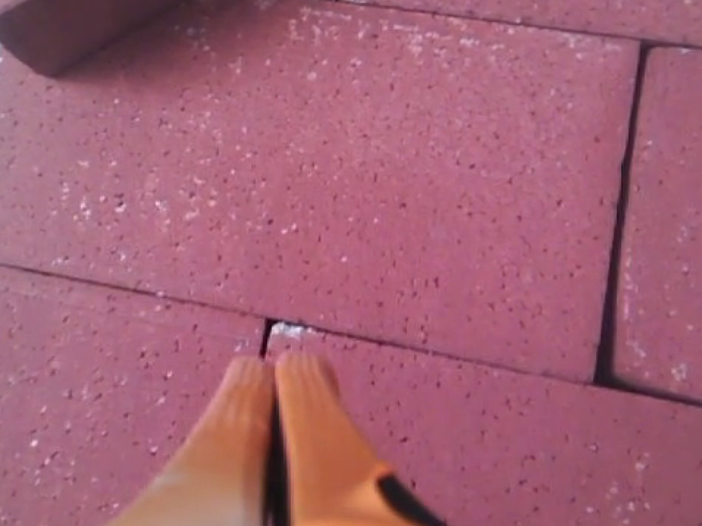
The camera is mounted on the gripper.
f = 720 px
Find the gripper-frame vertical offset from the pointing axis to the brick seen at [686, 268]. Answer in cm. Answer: down 2.8
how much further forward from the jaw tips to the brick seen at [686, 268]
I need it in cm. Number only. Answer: 11.6
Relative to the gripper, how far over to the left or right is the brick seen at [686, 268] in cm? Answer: right 13.5
